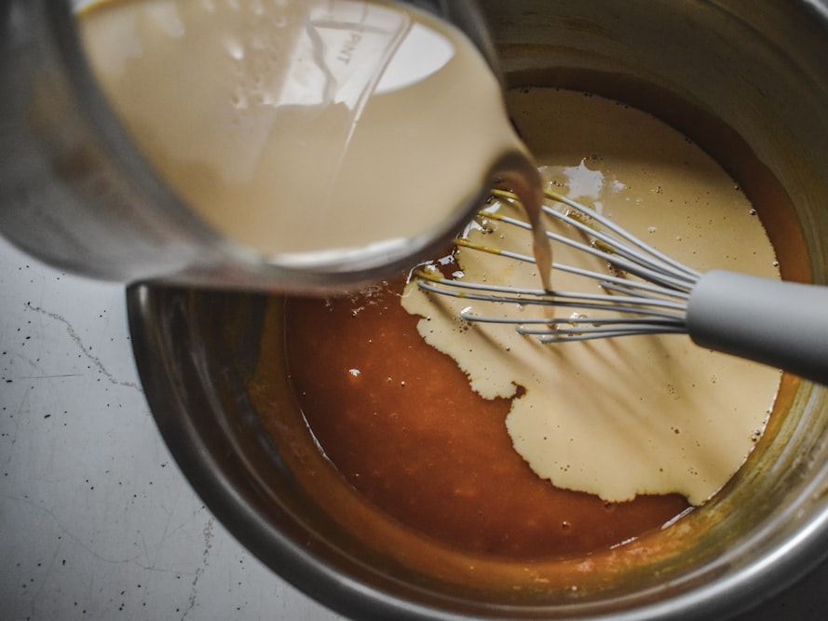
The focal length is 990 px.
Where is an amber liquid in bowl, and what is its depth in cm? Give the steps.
Pixel: (461, 432)
Opposite edges: (331, 506), (796, 223)
Size in the image = √((796 − 331)² + (506 − 223)²) = 544 px
Real size ≈ 17.5 cm
Depth = focal length × real size ÷ size in the image = 990 × 17.5 ÷ 544 = 31.8 cm
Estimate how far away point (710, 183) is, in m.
0.35
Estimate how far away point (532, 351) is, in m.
0.33
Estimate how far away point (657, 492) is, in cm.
31.4
